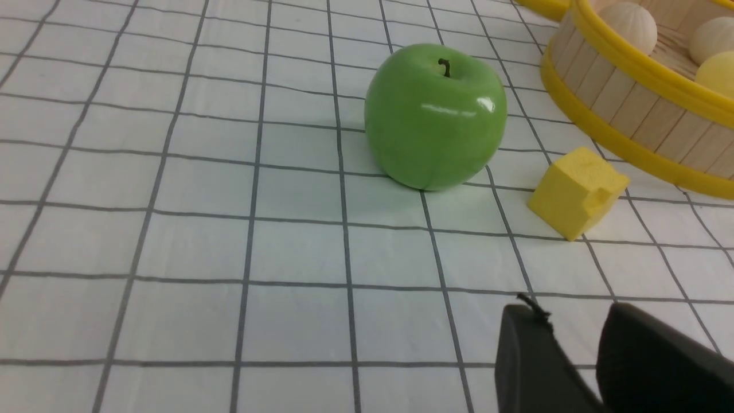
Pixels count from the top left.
(1) Given the spot at pixel (250, 85) and the spot at pixel (210, 380), return the one closer to the camera.
(A) the spot at pixel (210, 380)
(B) the spot at pixel (250, 85)
Solution: A
(2) Please report the distance between the lens and the spot at pixel (688, 37).
(A) 78.6 in
(B) 9.6 in
(C) 19.3 in
(D) 38.9 in
Solution: C
(3) Distance of the spot at pixel (362, 256) from the lens?
(A) 19.4 in
(B) 10.4 in
(C) 36.3 in
Solution: B
(4) The spot at pixel (359, 188) or the spot at pixel (113, 319): which one is farther away from the camera?
(A) the spot at pixel (113, 319)
(B) the spot at pixel (359, 188)
Solution: B
(5) Depth of the spot at pixel (332, 246) from the viewer?
(A) 10.4 in
(B) 6.3 in
Solution: A
(6) Estimate the real-world distance between the spot at pixel (113, 319) and the spot at pixel (210, 380).
(A) 1.9 in
(B) 1.1 in
(C) 3.3 in
Solution: A
